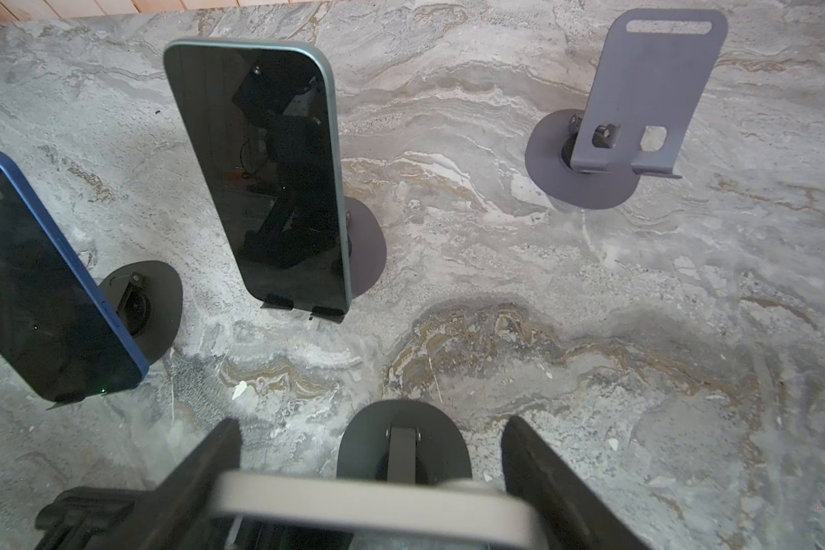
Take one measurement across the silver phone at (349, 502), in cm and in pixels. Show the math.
Physical span ≈ 6.3 cm
Edge pixels: (213, 487), (539, 523)
Span in the image = √((539 - 213)² + (523 - 487)²) = 328 px
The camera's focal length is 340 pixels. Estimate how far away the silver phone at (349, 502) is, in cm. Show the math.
Depth = focal length · physical span / span in the image = 340 · 6.3 / 328 = 6.5 cm
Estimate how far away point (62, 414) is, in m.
0.250
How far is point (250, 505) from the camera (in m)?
0.066
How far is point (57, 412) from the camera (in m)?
0.252
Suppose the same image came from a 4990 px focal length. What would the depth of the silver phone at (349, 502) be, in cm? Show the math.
Depth = focal length · physical span / span in the image = 4990 · 6.3 / 328 = 95.8 cm
